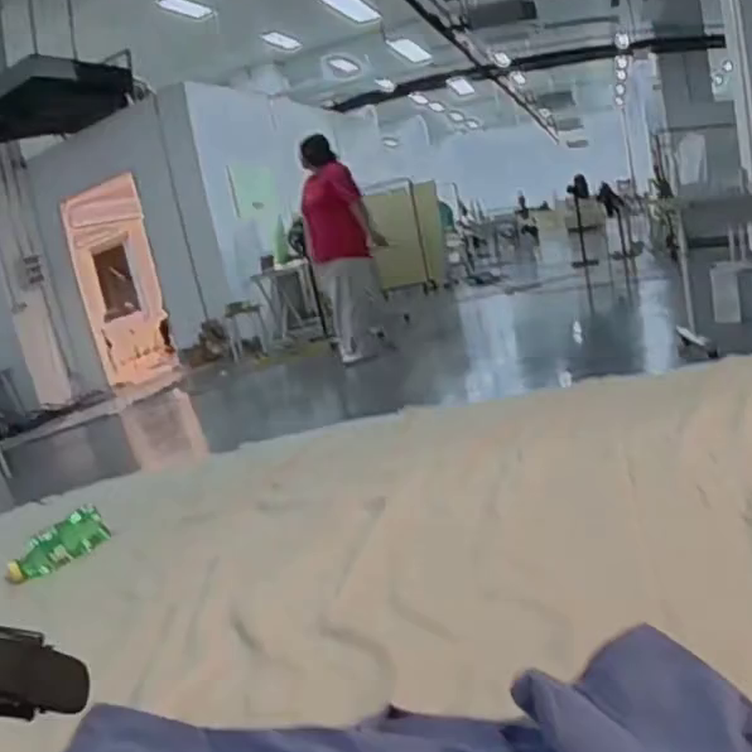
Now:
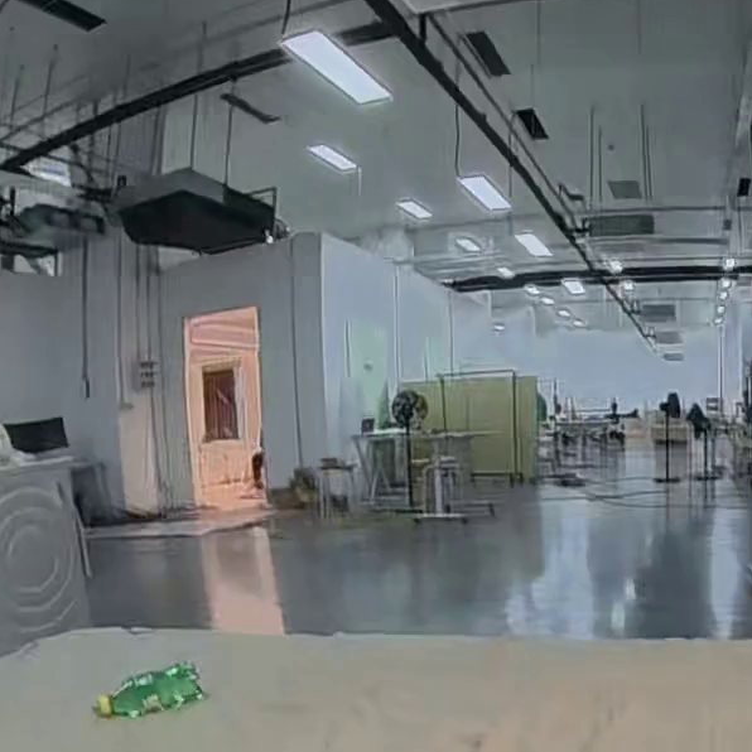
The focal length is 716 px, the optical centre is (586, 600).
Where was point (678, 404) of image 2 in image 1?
[586, 186]
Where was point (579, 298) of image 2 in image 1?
[469, 98]
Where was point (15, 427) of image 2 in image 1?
out of view
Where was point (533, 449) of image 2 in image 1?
[442, 255]
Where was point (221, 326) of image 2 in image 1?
[99, 202]
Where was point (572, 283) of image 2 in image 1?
[458, 83]
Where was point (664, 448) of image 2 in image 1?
[579, 235]
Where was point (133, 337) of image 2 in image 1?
[11, 237]
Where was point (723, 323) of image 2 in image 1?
[624, 103]
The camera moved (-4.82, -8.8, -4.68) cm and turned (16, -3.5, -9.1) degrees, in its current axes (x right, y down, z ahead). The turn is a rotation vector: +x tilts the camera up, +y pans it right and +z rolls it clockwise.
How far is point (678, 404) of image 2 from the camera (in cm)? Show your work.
Match in image 1: (586, 186)
Lens distortion: too large to triangulate
Depth: about 694.7 cm
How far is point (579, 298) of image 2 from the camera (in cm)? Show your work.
Match in image 1: (469, 98)
Lens distortion: too large to triangulate
Depth: about 708.2 cm
